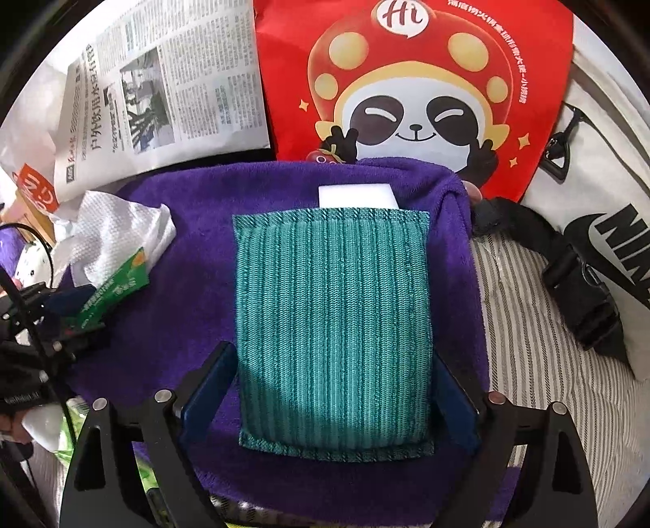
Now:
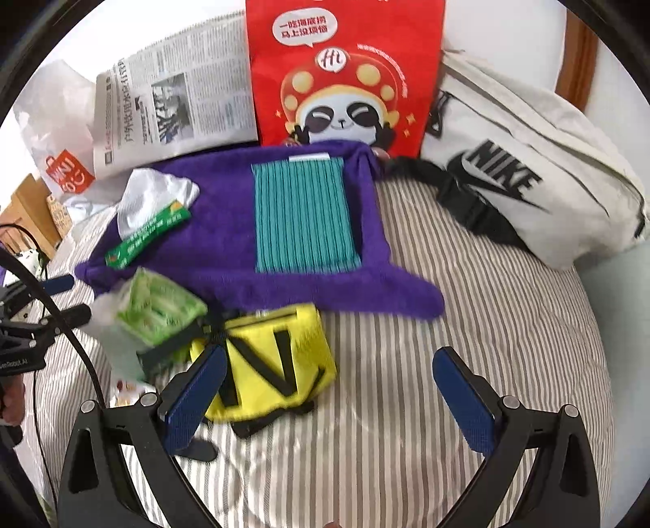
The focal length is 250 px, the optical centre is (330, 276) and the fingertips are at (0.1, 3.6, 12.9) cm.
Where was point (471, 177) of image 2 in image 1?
[597, 256]
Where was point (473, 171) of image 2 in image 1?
[602, 248]
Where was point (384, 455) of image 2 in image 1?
out of view
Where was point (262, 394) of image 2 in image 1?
out of view
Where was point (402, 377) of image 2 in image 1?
out of view
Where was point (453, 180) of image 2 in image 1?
[576, 258]
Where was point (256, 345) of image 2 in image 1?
out of view
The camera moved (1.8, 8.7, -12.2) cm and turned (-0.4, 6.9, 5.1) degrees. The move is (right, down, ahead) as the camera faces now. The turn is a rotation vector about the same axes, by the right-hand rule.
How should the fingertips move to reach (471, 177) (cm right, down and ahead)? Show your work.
Match in image 1: (597, 256)
Lens distortion: too large to triangulate
Depth ≈ 25.3 cm
Right of the camera ≈ 17.2 cm
Down from the camera ≈ -12.1 cm
Offset = (right, down, depth) − fingertips = (17.2, -12.1, 25.3) − (0.1, 3.6, 12.9) = (17.1, -15.7, 12.4) cm
Between the fingers? no
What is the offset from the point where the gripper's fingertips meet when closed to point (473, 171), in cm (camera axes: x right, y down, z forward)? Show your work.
Match in image 1: (602, 248)
Lens distortion: too large to triangulate
Depth ≈ 24.7 cm
Right of the camera ≈ 17.3 cm
Down from the camera ≈ -12.6 cm
Offset = (right, down, depth) − fingertips = (17.3, -12.6, 24.7) − (0.1, 3.6, 12.9) = (17.2, -16.2, 11.8) cm
Between the fingers? no
